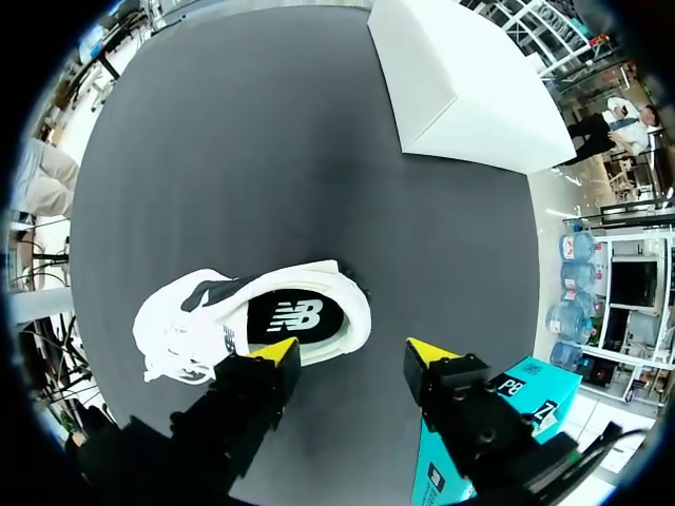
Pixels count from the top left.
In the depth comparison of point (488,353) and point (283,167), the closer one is point (283,167).
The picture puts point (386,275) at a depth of 27.1 cm.
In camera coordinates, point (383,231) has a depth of 27.1 cm.
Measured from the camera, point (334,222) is 25.9 cm away.
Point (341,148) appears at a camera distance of 26.1 cm.
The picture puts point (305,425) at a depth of 24.7 cm.
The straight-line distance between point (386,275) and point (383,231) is 5.5 cm.
